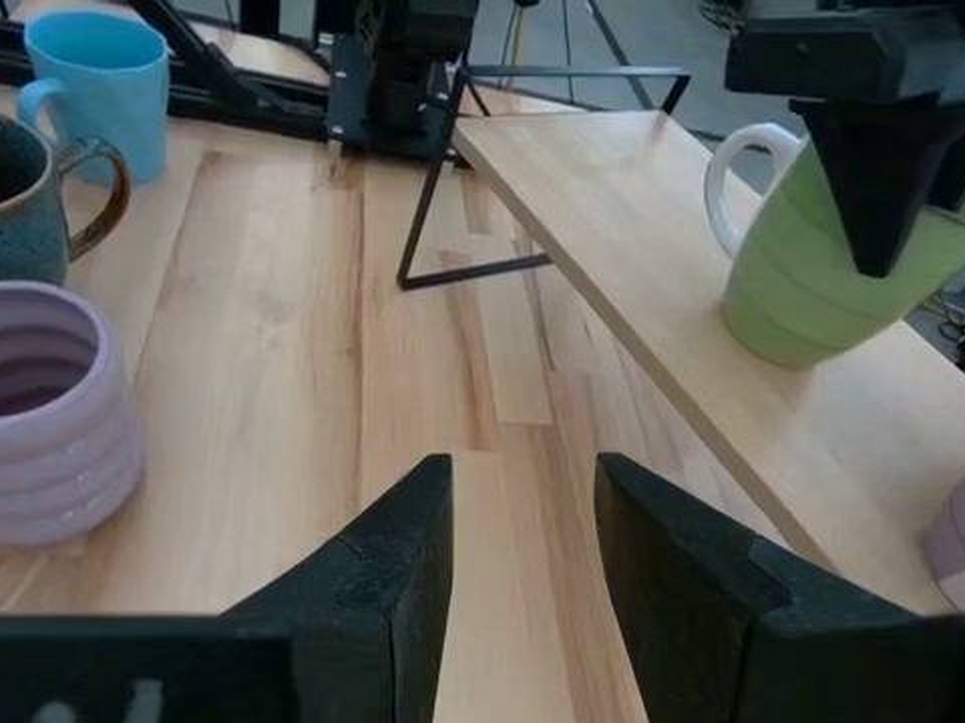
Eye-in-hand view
(1) Are both of these false from the camera's view: 'the handle at pixel (x=762, y=133) is left of the gripper' and 'the gripper is right of the handle at pixel (x=762, y=133)'?
Solution: yes
(2) Hand placement for shoving the handle at pixel (x=762, y=133) away from the gripper: right or left side of it, from the camera's view?
Solution: left
(3) If you scatter-plot the objects' pixel coordinates on matplotlib's default y-up axes without inverting them, which of the handle at pixel (x=762, y=133) or the green mug at pixel (x=807, y=308) is plotted higher?
Solution: the green mug
(4) Relative to the green mug at pixel (x=807, y=308), is a rightward gripper move in the camera view a move toward or away from it?
Solution: toward
